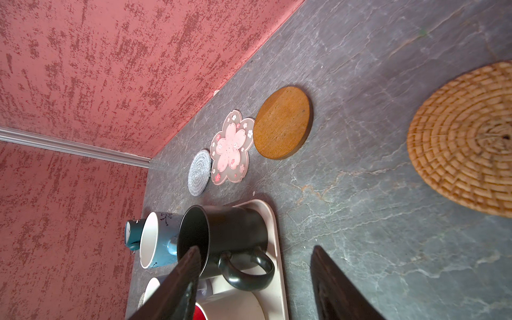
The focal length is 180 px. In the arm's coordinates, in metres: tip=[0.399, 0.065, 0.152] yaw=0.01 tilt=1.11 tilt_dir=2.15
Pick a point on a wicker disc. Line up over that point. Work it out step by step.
Wicker disc: at (459, 137)
Where the gripper would land: (354, 248)
Offset right in the picture ~ 0.096 m
Offset up in the picture ~ 0.080 m
Picture right, in the arm's axes = (cos(yaw), sin(yaw)) = (cos(0.01), sin(0.01)) = (1.000, 0.010)
Picture up, in the arm's axes = (-sin(yaw), cos(yaw)) = (-0.010, 1.000)
Move = offset right * picture right + offset up * picture up = 0.096 * (1.000, 0.010) + 0.080 * (-0.010, 1.000) = (0.095, 0.081) m
New position = tip + move = (0.399, 0.065) + (0.095, 0.081) = (0.494, 0.146) m
Length of the move = sqrt(0.095**2 + 0.081**2) = 0.125 m
Already lined up (within 0.02 m)? 0.125 >= 0.02, so no
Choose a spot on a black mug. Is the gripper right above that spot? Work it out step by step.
Black mug: at (228, 234)
Where the gripper would land: (354, 248)
Offset right in the picture ~ -0.110 m
Offset up in the picture ~ 0.012 m
Picture right, in the arm's axes = (cos(yaw), sin(yaw)) = (cos(0.01), sin(0.01)) = (1.000, 0.010)
Picture up, in the arm's axes = (-sin(yaw), cos(yaw)) = (-0.010, 1.000)
Move = offset right * picture right + offset up * picture up = -0.110 * (1.000, 0.010) + 0.012 * (-0.010, 1.000) = (-0.110, 0.011) m
New position = tip + move = (0.399, 0.065) + (-0.110, 0.011) = (0.289, 0.076) m
Length of the move = sqrt((-0.110)**2 + 0.011**2) = 0.111 m
Lined up (within 0.02 m)? 0.111 >= 0.02, so no
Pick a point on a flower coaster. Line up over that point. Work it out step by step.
Flower coaster: at (232, 141)
Where the gripper would land: (354, 248)
Offset right in the picture ~ -0.200 m
Offset up in the picture ~ 0.180 m
Picture right, in the arm's axes = (cos(yaw), sin(yaw)) = (cos(0.01), sin(0.01)) = (1.000, 0.010)
Picture up, in the arm's axes = (-sin(yaw), cos(yaw)) = (-0.010, 1.000)
Move = offset right * picture right + offset up * picture up = -0.200 * (1.000, 0.010) + 0.180 * (-0.010, 1.000) = (-0.202, 0.178) m
New position = tip + move = (0.399, 0.065) + (-0.202, 0.178) = (0.197, 0.243) m
Length of the move = sqrt((-0.202)**2 + 0.178**2) = 0.269 m
Already lined up (within 0.02 m)? 0.269 >= 0.02, so no
